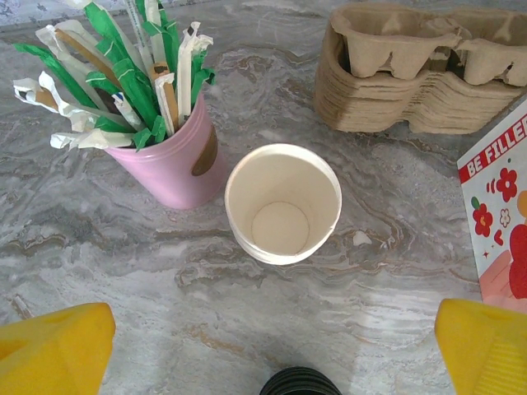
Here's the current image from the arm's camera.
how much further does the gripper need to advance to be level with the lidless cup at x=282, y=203 ~24.3 centimeters
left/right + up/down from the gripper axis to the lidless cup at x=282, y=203 right by 1.2 centimeters, down by 8.4 centimeters
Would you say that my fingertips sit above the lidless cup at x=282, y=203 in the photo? no
